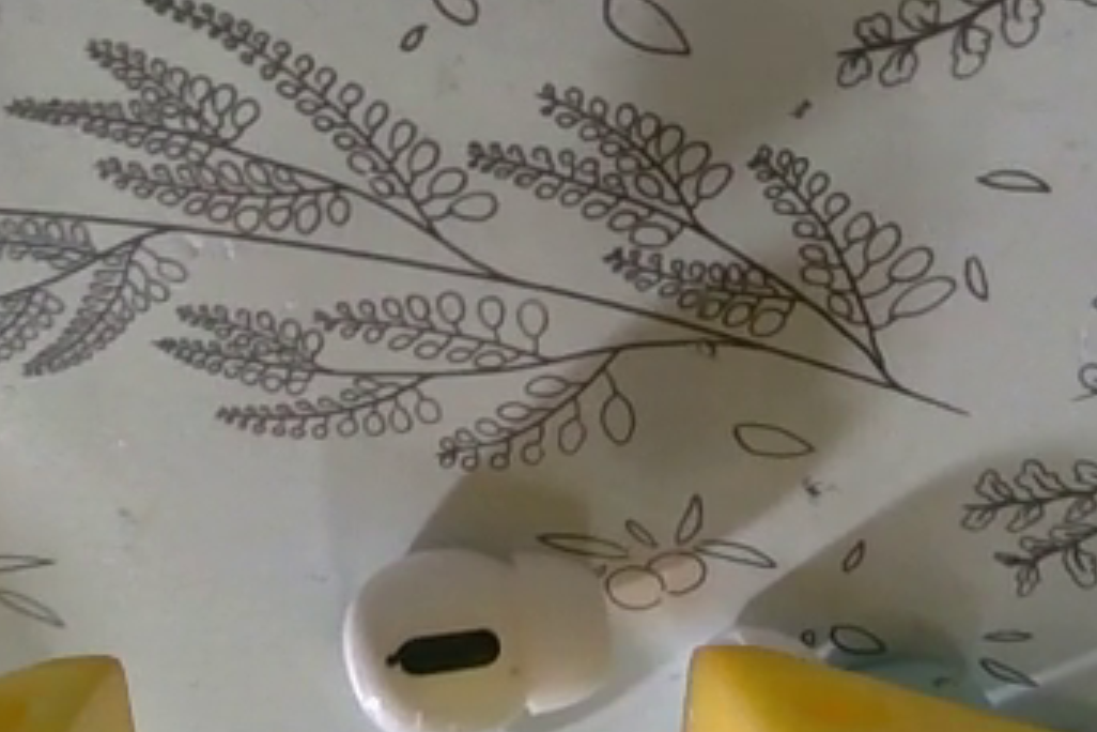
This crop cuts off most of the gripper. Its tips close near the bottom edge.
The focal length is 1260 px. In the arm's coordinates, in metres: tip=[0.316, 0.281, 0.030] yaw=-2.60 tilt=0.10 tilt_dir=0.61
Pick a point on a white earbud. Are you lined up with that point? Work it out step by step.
White earbud: at (466, 643)
Spot straight below the gripper: (418, 627)
Gap right in the image ≈ 0.004 m
Gap up in the image ≈ -0.001 m
Image right, in the arm's axes = (cos(yaw), sin(yaw)) = (cos(-2.60), sin(-2.60)) = (-0.857, -0.516)
Image up, in the arm's axes = (-sin(yaw), cos(yaw)) = (0.516, -0.857)
Move = gap right · image right + gap up · image up = 0.004 · (-0.857, -0.516) + (-0.001) · (0.516, -0.857) = (-0.004, -0.001) m
Goal = tip + move = (0.316, 0.281) + (-0.004, -0.001) = (0.312, 0.280) m
Length of the move = √((-0.004)² + (-0.001)²) = 0.004 m
Lined up (within 0.02 m)? 0.004 < 0.02, so yes
